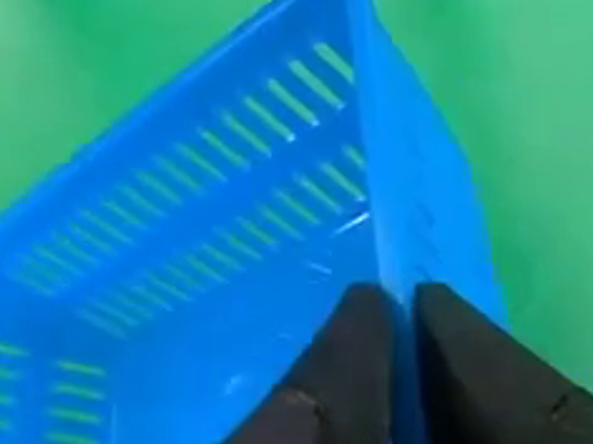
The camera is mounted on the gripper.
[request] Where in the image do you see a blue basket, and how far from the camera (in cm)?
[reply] (174, 259), 22.3 centimeters
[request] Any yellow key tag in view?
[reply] No
